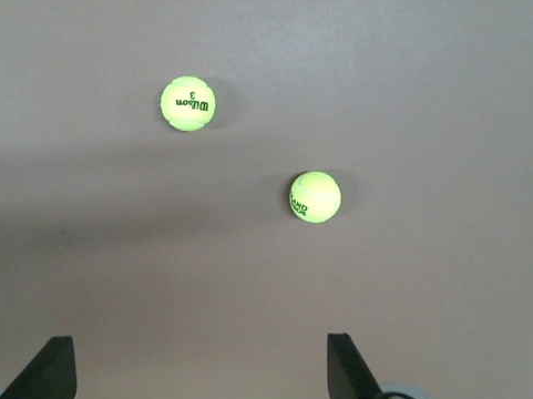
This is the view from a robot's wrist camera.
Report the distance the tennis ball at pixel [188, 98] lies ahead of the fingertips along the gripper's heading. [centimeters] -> 37.0
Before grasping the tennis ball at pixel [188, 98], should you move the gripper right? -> no
